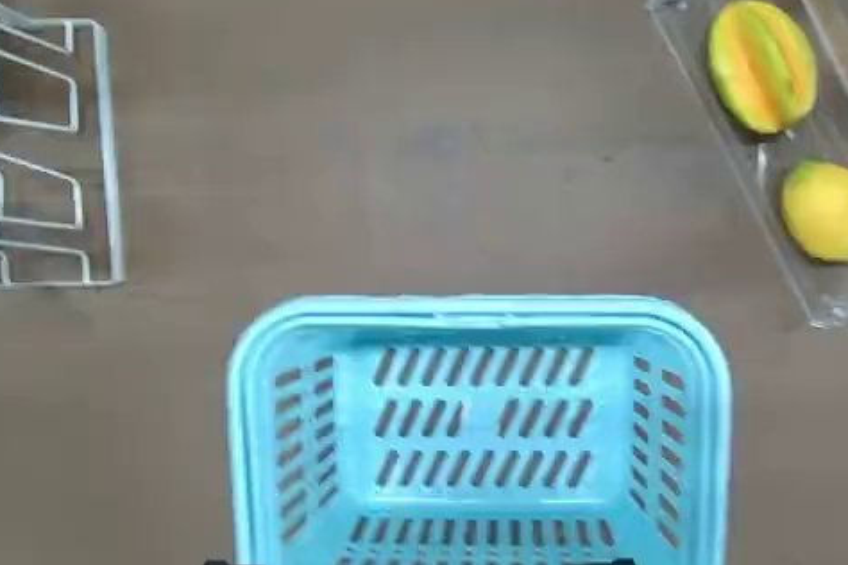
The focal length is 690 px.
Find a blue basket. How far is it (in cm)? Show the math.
Pixel: (274, 456)
Opposite edges: (231, 472), (729, 472)
Apparent size = 729 − 231 = 498 px
Actual size ≈ 32.4 cm
Distance = focal length × actual size / apparent size = 690 × 32.4 / 498 = 44.9 cm
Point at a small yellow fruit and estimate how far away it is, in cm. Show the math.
Pixel: (829, 211)
Opposite edges: (831, 163), (831, 261)
Apparent size = 261 − 163 = 98 px
Actual size ≈ 7.7 cm
Distance = focal length × actual size / apparent size = 690 × 7.7 / 98 = 54.2 cm
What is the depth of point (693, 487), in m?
0.46
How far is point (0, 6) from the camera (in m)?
0.56
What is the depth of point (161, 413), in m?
0.64
